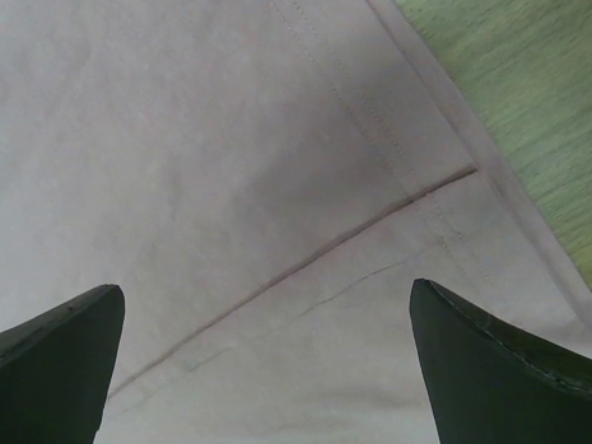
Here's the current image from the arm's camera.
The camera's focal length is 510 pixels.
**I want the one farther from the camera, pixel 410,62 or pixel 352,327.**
pixel 352,327

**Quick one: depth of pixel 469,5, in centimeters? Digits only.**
16.8

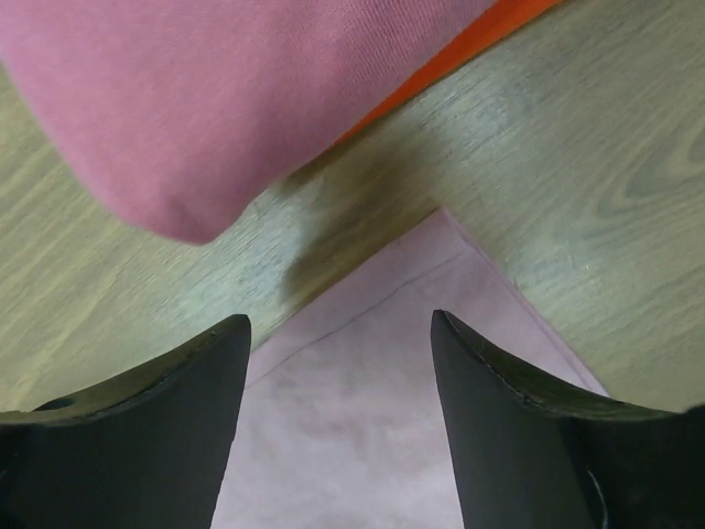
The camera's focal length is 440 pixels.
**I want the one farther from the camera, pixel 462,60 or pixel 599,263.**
pixel 599,263

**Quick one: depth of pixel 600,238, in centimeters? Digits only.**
15.8

